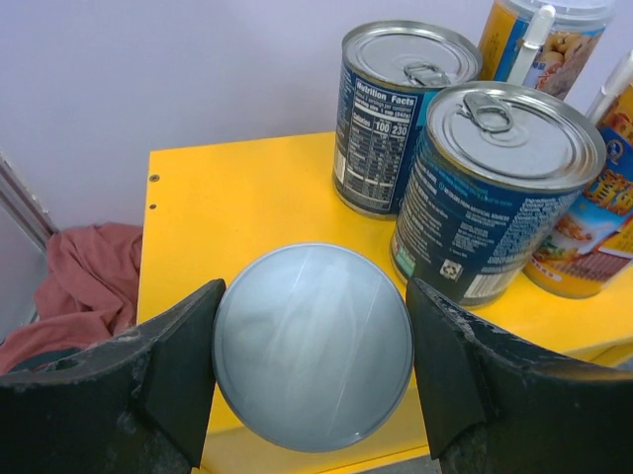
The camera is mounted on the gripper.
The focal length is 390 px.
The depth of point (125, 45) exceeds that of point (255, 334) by 31.3 centimeters.
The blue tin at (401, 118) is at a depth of 22.4 centimeters.
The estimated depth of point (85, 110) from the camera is 49.9 centimeters.
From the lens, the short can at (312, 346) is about 12.1 centimeters away.
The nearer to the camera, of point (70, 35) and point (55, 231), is point (70, 35).
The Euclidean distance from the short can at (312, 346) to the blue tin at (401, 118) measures 15.3 centimeters.
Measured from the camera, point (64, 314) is 57.2 centimeters away.
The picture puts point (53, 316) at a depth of 57.4 centimeters.
